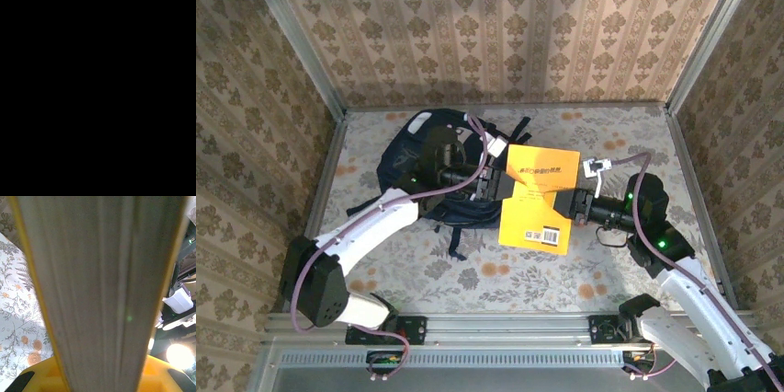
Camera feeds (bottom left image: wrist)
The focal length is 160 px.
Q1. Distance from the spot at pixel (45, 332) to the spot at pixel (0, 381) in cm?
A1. 17.4cm

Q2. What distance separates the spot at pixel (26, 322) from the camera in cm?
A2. 43.9cm

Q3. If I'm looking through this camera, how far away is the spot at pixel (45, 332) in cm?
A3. 47.4cm

